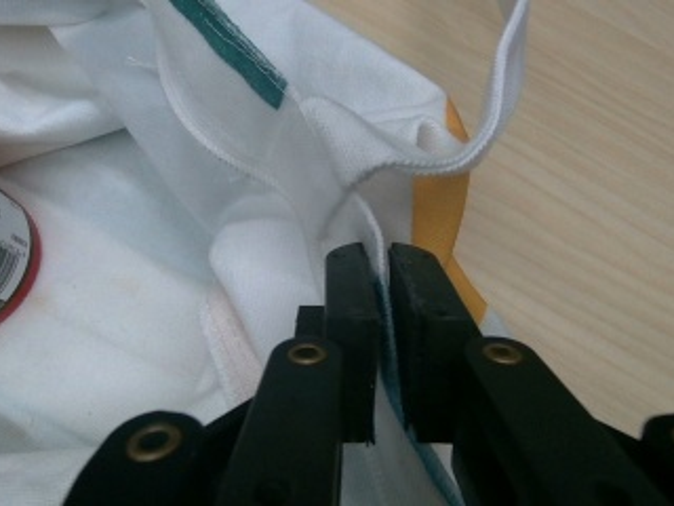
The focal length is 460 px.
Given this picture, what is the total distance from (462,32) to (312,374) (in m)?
0.233

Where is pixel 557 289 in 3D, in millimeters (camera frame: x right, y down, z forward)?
(96, 16, 200)

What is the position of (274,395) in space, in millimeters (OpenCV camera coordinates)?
(-8, 19, 60)

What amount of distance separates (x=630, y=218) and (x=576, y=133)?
0.161ft

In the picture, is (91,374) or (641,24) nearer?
(91,374)

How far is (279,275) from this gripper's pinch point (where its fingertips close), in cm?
2.3

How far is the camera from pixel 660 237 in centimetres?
21.5

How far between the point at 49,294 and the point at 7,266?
2.1cm

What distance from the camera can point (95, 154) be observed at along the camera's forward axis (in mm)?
196

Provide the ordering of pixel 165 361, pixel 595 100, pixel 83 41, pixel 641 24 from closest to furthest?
1. pixel 83 41
2. pixel 165 361
3. pixel 595 100
4. pixel 641 24

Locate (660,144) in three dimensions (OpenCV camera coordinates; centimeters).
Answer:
(16.6, -5.6, 23.3)

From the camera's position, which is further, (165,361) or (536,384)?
(165,361)

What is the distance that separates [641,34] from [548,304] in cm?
17.6

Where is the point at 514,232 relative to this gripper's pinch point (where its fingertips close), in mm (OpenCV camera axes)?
(72, -16, 95)

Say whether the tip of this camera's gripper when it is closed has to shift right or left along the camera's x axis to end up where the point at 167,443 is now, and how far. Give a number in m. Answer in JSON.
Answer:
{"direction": "left", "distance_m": 0.029}

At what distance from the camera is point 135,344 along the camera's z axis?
0.571ft

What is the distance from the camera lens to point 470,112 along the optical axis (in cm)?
22.6

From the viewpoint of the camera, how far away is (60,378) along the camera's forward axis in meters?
0.167

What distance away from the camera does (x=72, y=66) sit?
187mm

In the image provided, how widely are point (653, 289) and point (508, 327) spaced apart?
7.4cm

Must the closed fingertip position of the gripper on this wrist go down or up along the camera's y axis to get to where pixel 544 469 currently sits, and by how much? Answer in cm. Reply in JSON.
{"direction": "down", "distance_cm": 1.6}

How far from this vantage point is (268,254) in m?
0.117

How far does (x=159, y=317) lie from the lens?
178 millimetres

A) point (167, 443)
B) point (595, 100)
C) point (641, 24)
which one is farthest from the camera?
point (641, 24)

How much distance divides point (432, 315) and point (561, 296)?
0.152 metres

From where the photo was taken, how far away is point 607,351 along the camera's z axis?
0.194 meters

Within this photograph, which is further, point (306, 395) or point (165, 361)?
point (165, 361)
